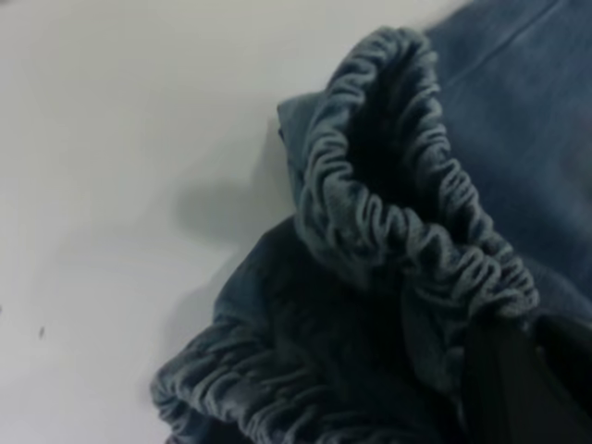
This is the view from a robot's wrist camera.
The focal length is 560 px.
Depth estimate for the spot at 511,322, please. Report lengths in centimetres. About 12.4 cm.
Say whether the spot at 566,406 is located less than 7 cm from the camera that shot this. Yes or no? No.
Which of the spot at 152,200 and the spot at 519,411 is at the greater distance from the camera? The spot at 152,200.
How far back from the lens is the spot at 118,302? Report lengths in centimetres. About 37.2 cm.
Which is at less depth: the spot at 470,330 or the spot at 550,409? The spot at 550,409.
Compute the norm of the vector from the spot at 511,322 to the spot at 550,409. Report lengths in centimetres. About 3.5 cm.
